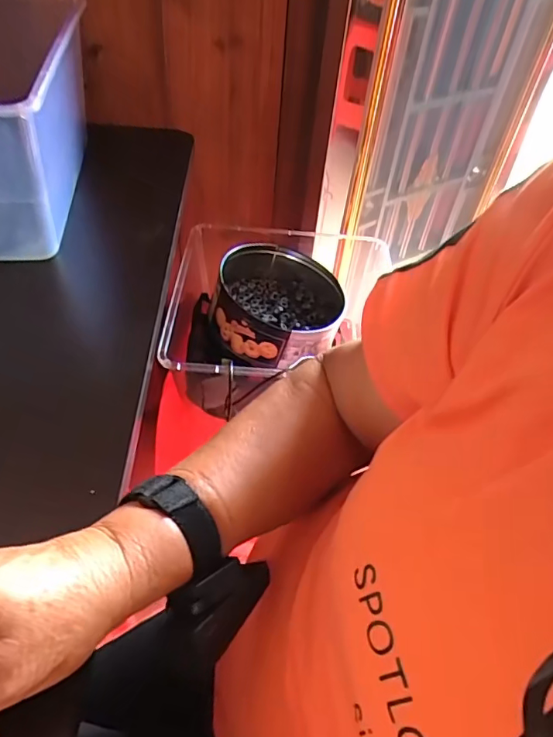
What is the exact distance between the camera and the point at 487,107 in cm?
85.7

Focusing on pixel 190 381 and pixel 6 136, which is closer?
pixel 6 136

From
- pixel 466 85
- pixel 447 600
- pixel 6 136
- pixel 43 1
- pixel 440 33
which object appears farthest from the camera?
pixel 466 85

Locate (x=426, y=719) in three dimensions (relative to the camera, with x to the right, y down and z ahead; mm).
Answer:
(51, 120, 173)

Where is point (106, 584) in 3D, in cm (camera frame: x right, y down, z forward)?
(-7.7, 9.8, 23.1)

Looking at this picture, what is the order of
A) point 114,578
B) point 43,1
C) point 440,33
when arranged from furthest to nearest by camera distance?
point 440,33, point 43,1, point 114,578

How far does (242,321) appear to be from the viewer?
65.5 cm

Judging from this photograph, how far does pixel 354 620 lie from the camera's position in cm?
20.6

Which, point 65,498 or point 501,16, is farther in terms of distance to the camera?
point 501,16

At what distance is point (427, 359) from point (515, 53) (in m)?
0.791

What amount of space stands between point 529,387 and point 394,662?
0.364 ft

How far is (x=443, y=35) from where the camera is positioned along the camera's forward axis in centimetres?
68.1

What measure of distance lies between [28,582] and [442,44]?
0.787 meters

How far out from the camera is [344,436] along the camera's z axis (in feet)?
1.134

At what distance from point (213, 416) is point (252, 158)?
41.4 centimetres

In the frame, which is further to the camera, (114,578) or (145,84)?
(145,84)

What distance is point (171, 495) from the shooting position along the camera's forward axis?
0.275 metres

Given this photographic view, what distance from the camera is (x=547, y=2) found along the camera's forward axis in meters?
0.735

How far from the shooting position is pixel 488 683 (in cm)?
16.5

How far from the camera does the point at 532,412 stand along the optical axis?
17.7cm

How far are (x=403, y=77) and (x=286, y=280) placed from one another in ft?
1.047

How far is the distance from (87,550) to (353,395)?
17.2 centimetres

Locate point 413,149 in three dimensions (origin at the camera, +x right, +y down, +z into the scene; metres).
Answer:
(0.228, -0.366, 0.847)
